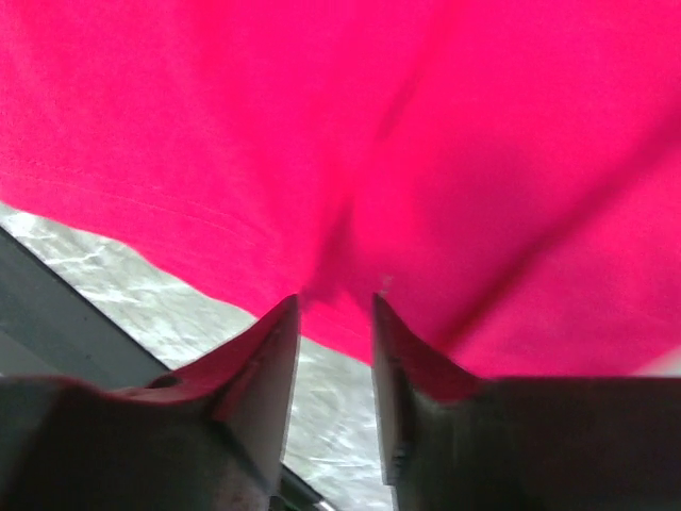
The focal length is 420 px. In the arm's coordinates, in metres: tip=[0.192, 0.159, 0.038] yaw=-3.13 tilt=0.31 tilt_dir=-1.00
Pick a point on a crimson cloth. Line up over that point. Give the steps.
Crimson cloth: at (466, 160)
Spot straight below the gripper: (345, 267)
Gap right in the image ≈ 0.041 m
Gap up in the image ≈ 0.049 m
Image right, in the arm's axes = (cos(yaw), sin(yaw)) = (cos(-3.13), sin(-3.13)) = (-1.000, -0.012)
Image up, in the arm's axes = (-sin(yaw), cos(yaw)) = (0.012, -1.000)
Move = gap right × image right + gap up × image up = 0.041 × (-1.000, -0.012) + 0.049 × (0.012, -1.000) = (-0.040, -0.049) m
New position = tip + move = (0.192, 0.159) + (-0.040, -0.049) = (0.152, 0.110) m
Length of the move = √((-0.040)² + (-0.049)²) = 0.063 m
Lined up before the move (within 0.02 m)? 0.063 ≥ 0.02, so no
